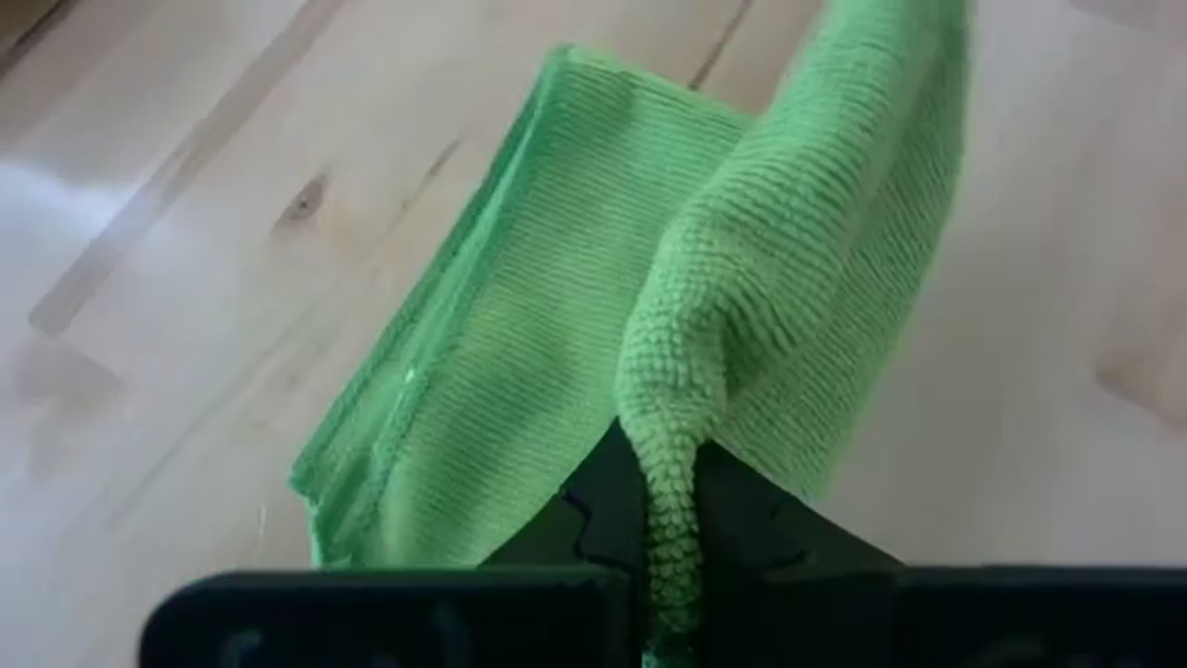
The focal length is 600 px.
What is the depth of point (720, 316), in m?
0.100
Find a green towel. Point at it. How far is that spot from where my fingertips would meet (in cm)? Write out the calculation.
Where the fingertips would meet: at (654, 444), depth ≈ 11.0 cm
Green towel: at (670, 284), depth ≈ 9.9 cm
Forward = object depth − fingertip depth = 9.9 − 11.0 = -1.1 cm
Right of the fingertips ≈ 0.2 cm
Down from the fingertips ≈ -2.8 cm
Total distance = √(forward² + right² + down²) = √((-1.1)² + 0.2² + (-2.8)²) = 3.0 cm
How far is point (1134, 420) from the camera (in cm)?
15.1
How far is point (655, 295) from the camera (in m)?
0.099
